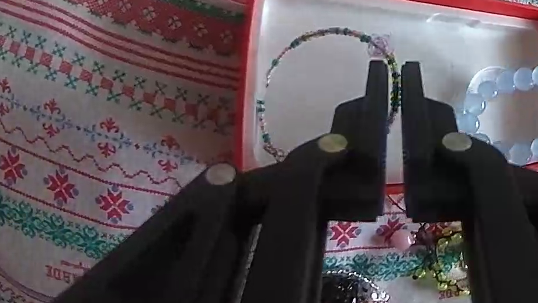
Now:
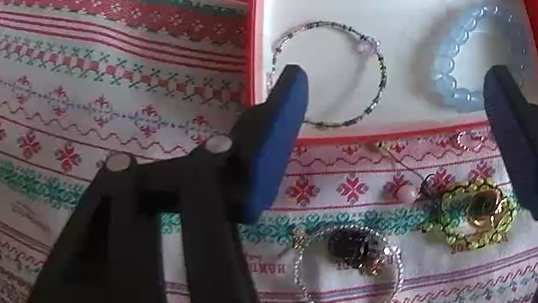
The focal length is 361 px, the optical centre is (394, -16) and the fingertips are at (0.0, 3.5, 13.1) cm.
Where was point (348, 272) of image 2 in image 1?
out of view
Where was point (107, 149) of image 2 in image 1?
[57, 164]
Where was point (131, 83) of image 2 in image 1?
[88, 88]
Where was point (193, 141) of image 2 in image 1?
[160, 167]
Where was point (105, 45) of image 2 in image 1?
[61, 35]
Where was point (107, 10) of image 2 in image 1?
out of view
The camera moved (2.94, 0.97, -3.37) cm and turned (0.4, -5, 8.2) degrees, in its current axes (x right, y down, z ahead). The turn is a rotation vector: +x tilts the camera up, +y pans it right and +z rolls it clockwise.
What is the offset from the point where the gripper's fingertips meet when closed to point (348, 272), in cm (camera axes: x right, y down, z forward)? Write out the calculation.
Same point in image 1: out of view, so can't triangulate
Depth ~ 15.6 cm
Right of the camera ~ -2.6 cm
Down from the camera ~ 16.4 cm
From the fingertips = (right, down, depth) - fingertips = (-2.6, 16.4, 15.6) - (0.0, 3.5, 13.1) = (-2.6, 12.9, 2.5) cm
Between the fingers? no
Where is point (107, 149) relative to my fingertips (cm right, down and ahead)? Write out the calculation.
Same point in image 1: (57, 164)
Lens distortion: too large to triangulate
Depth ~ 13.6 cm
Right of the camera ~ -15.8 cm
Down from the camera ~ 9.1 cm
From the fingertips = (right, down, depth) - fingertips = (-15.8, 9.1, 13.6) - (0.0, 3.5, 13.1) = (-15.8, 5.6, 0.5) cm
Between the fingers? no
